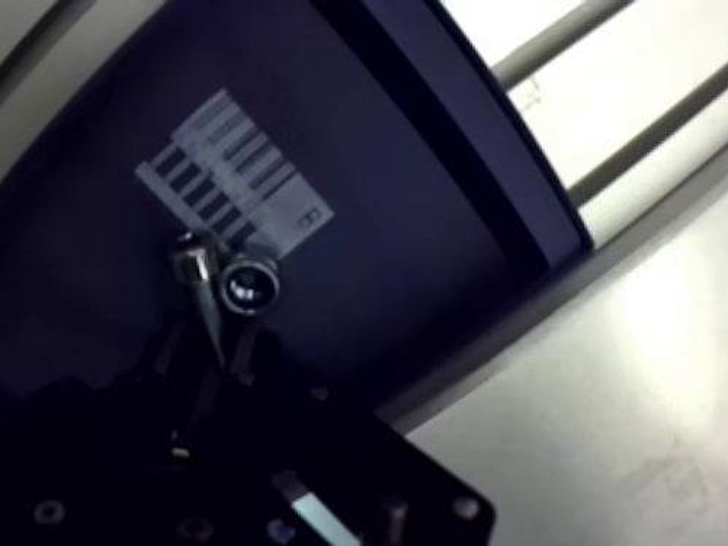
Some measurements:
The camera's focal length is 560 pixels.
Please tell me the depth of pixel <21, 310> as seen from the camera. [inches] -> 6.4 inches.
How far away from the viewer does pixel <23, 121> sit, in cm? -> 14.3 centimetres.
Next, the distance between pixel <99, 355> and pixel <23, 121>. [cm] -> 8.3 centimetres.
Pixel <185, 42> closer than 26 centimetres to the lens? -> Yes.
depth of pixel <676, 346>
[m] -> 0.204 metres.
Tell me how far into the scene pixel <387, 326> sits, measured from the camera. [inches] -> 7.3 inches.
